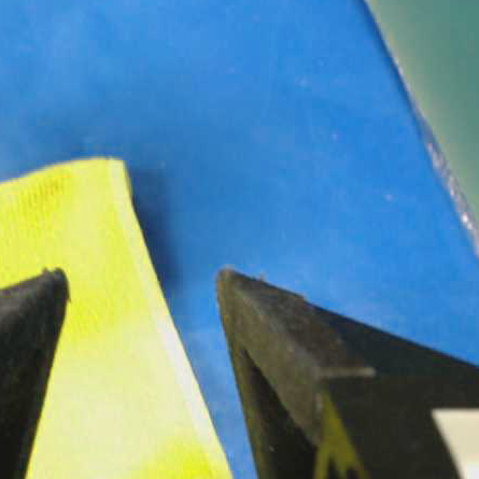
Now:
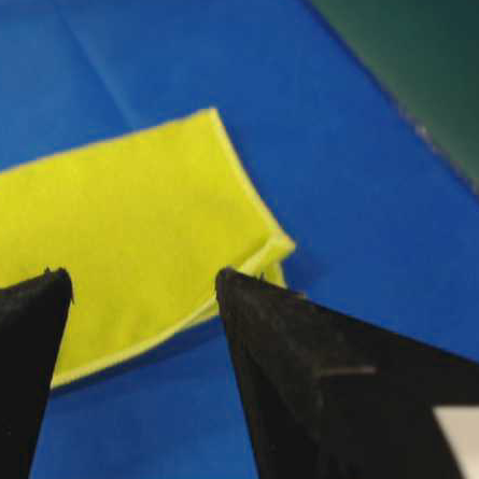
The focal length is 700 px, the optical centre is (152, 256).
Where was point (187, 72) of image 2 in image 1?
[95, 39]
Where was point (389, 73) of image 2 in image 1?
[427, 67]
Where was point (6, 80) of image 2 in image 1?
out of view
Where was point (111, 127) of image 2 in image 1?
out of view
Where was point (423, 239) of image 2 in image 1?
hidden
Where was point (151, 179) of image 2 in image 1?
hidden
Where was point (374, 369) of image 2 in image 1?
on the gripper
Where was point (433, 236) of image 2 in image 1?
hidden
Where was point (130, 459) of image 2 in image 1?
out of view
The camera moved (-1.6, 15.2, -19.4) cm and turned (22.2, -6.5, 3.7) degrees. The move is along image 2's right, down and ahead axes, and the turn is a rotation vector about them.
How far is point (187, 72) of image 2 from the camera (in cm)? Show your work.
In image 1: (95, 39)
Lens distortion: small
With the camera's turn undone = (95, 39) rotated by (-22.2, 6.5, -3.7) degrees = (172, 319)
Shift in y = 319 - 72 = 247 px
Pixels from centre = 319 - 256 = 63 px
Depth = (focal length * move down - pixels from centre * move ahead) / shift = (700 * 15.2 - 63 * (-19.4)) / 247 = (10640 - (-1222.2)) / 247 = 11862.2 / 247 = 48.0 cm
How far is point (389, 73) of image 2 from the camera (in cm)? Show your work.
In image 1: (427, 67)
Lens distortion: small
With the camera's turn undone = (427, 67) rotated by (-22.2, 6.5, -3.7) degrees = (509, 320)
Shift in y = 320 - 73 = 247 px
Pixels from centre = 320 - 256 = 64 px
Depth = (focal length * move down - pixels from centre * move ahead) / shift = (700 * 15.2 - 64 * (-19.4)) / 247 = (10640 - (-1241.6)) / 247 = 11881.6 / 247 = 48.1 cm
